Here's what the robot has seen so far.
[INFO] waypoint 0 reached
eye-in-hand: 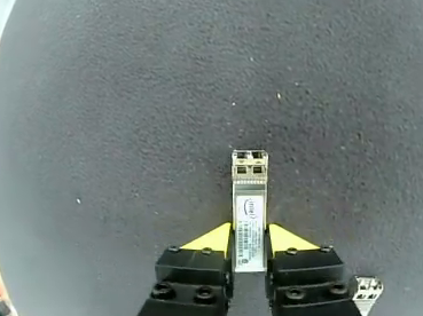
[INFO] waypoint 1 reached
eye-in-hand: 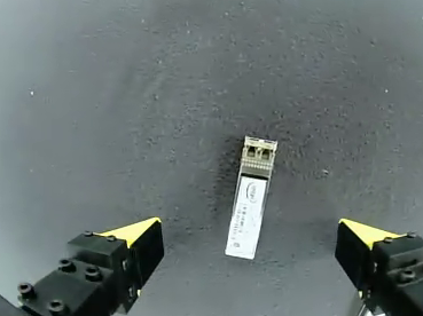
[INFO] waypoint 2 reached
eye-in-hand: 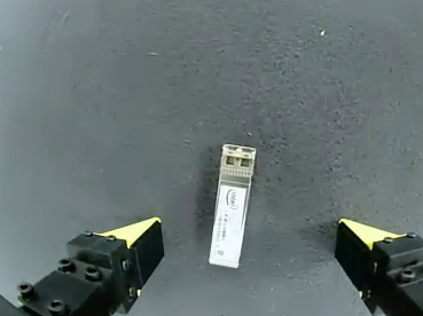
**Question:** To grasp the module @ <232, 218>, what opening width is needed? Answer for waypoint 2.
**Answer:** ~1.4 cm

